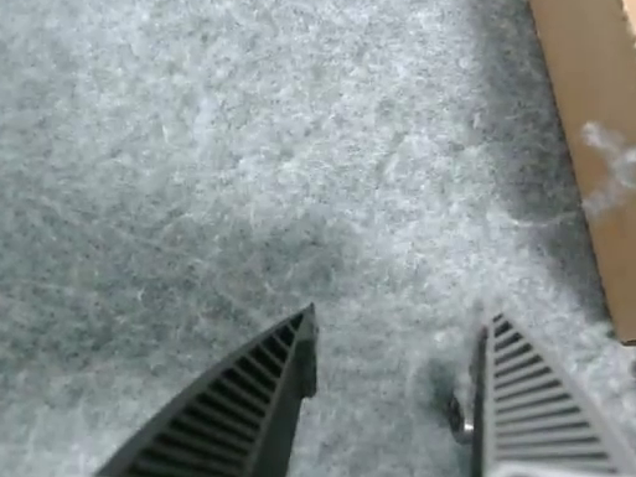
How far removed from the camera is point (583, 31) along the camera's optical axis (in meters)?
0.160

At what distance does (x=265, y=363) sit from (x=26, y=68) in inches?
5.32

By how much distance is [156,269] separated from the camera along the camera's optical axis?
17.0 cm

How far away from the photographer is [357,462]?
0.159 m

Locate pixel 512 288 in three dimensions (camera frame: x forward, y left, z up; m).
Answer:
(0.171, -0.060, -0.015)

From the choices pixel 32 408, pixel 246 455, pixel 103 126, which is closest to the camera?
pixel 246 455

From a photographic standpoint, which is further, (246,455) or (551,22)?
(551,22)

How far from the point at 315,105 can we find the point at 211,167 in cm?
3.9

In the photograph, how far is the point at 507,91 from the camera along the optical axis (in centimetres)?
18.7

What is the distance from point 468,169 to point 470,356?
0.060 meters

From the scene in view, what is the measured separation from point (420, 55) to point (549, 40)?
4.2 cm

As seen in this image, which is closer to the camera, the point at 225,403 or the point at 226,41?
the point at 225,403

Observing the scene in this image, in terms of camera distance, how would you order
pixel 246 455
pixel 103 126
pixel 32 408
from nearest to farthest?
pixel 246 455 < pixel 32 408 < pixel 103 126

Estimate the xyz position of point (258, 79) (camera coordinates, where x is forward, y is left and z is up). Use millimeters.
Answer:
(185, 19, 52)

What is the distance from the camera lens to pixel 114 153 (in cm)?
17.9

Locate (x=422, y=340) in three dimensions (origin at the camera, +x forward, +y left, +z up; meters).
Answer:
(0.166, -0.031, -0.031)

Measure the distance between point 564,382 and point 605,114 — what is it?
9.4cm

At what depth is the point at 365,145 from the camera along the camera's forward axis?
0.591ft

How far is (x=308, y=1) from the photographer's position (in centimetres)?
19.3

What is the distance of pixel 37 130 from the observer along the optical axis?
0.593 feet

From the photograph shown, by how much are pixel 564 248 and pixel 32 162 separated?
0.550 feet

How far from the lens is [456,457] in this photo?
0.523 feet

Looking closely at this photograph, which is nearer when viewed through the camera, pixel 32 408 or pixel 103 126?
pixel 32 408
